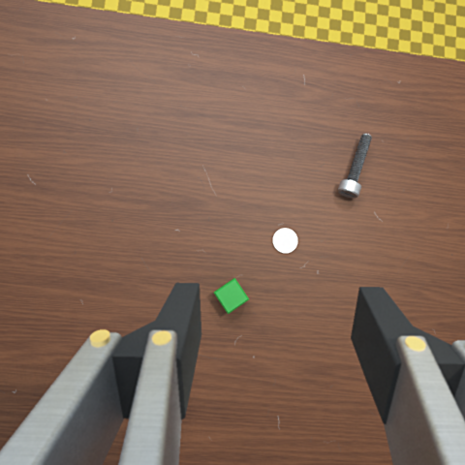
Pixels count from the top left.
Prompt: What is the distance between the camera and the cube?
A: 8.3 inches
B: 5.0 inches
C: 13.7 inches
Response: C

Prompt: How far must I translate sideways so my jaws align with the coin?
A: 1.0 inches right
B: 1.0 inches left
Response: A

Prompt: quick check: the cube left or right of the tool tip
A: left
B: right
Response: A

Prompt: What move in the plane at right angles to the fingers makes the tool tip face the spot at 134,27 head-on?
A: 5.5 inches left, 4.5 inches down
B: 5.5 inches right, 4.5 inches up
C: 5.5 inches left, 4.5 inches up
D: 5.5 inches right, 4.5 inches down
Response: C

